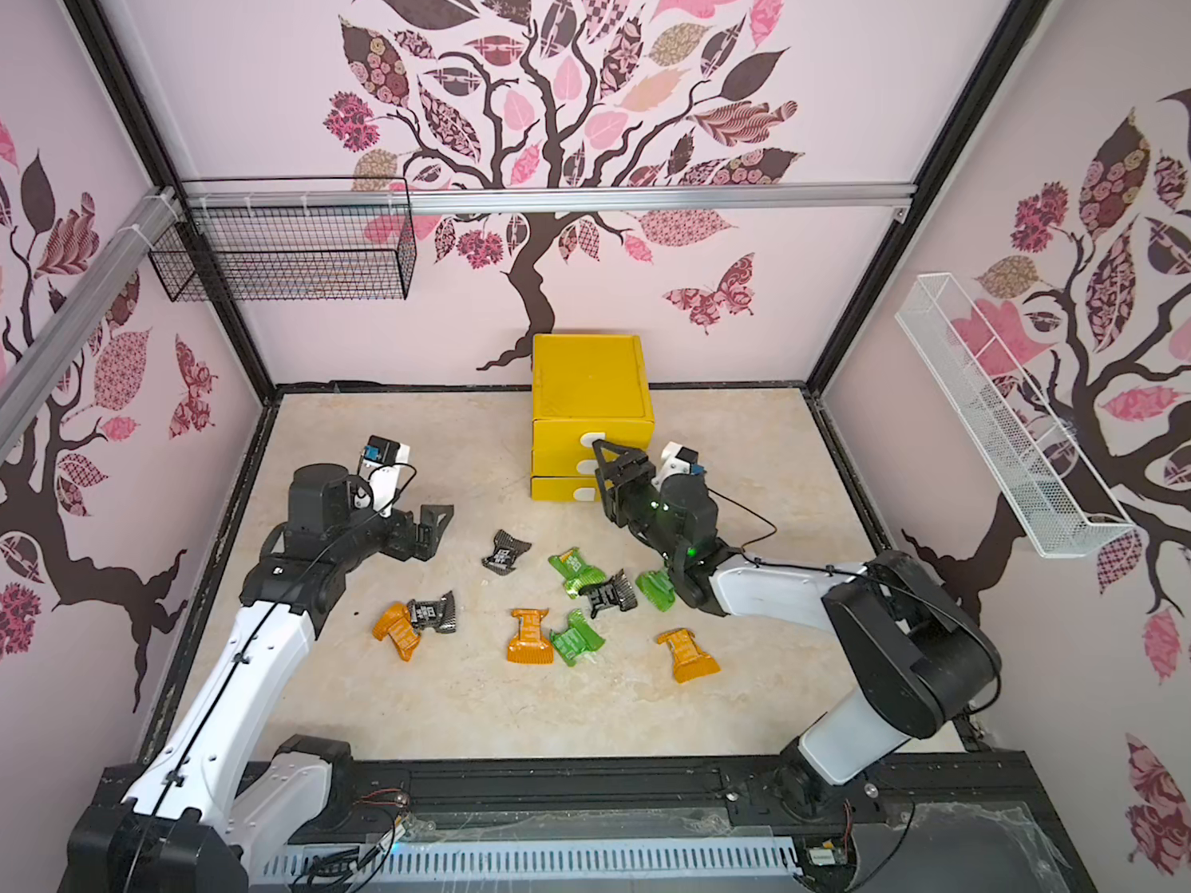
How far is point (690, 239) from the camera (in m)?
1.04
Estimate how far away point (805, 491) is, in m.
1.07
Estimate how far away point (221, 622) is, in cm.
91.4
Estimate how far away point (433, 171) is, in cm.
94.6
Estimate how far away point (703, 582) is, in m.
0.68
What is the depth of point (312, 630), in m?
0.55
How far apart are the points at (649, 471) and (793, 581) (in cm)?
25.9
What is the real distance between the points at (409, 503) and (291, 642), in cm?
55.2
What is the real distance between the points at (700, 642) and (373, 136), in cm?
93.2
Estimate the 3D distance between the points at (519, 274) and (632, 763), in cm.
82.7
